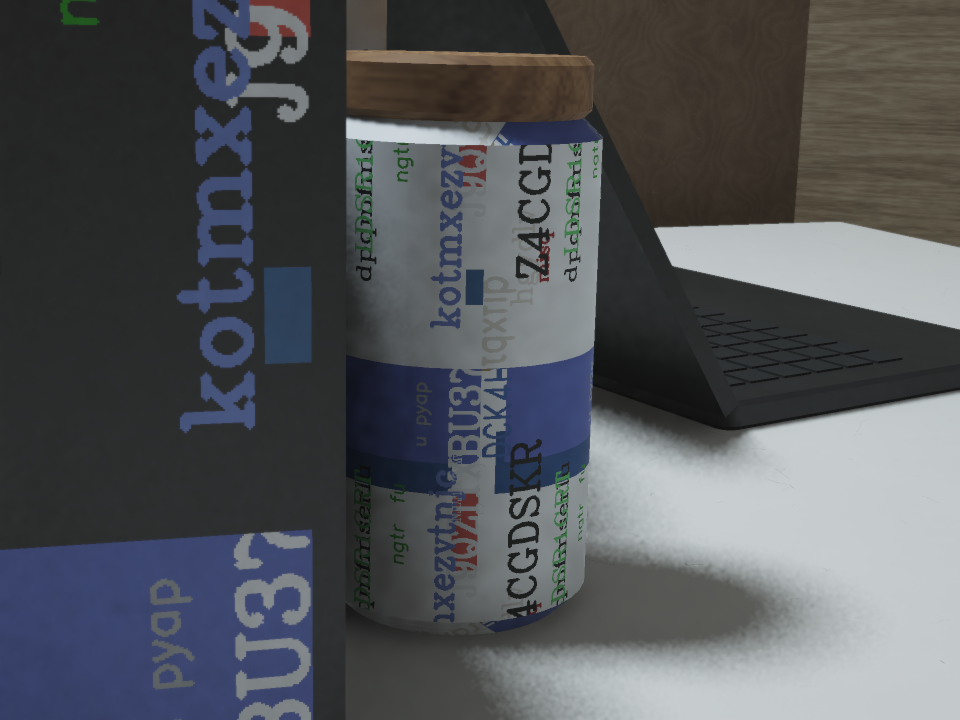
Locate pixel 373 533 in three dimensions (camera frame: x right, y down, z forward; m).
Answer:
(-0.027, 0.043, 0.354)

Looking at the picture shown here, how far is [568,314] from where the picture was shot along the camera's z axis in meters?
0.35

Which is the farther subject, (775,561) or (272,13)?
(775,561)

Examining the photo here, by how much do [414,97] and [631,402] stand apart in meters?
0.29

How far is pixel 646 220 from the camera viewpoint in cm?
50.5

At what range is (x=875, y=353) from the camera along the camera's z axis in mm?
636

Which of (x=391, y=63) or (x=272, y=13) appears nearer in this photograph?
(x=272, y=13)

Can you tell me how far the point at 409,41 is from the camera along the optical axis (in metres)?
0.54

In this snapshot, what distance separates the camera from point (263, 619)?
24.1 centimetres

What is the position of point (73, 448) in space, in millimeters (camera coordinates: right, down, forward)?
(-65, 14, 226)

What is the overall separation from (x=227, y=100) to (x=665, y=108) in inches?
40.28

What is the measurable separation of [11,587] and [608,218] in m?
0.32

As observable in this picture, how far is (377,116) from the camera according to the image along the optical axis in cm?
33.7

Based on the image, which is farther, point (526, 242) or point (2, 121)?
point (526, 242)

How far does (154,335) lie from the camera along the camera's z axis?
225 mm

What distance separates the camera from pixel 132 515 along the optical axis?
231 millimetres

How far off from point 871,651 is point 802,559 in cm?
6.4
